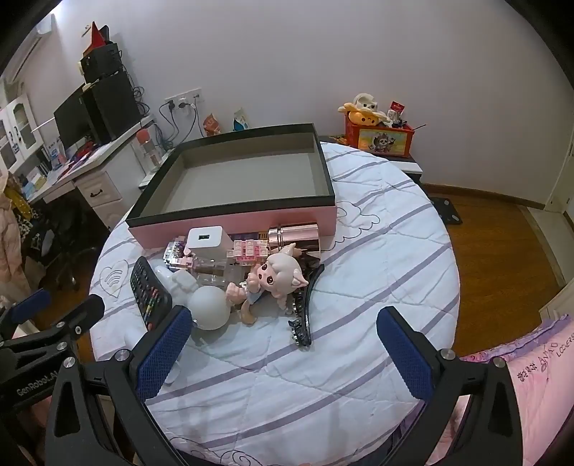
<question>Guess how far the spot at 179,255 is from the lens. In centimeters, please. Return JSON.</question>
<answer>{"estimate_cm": 25.1}</answer>
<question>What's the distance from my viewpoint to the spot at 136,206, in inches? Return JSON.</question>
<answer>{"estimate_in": 10.9}</answer>
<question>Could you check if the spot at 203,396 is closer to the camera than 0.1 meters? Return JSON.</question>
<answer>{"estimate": false}</answer>
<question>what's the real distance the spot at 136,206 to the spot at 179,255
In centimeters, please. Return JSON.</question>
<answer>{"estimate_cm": 12.0}</answer>
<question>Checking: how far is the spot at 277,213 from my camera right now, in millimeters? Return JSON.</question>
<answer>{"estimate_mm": 245}</answer>
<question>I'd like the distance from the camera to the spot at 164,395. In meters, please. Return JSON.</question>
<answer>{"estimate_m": 0.160}</answer>
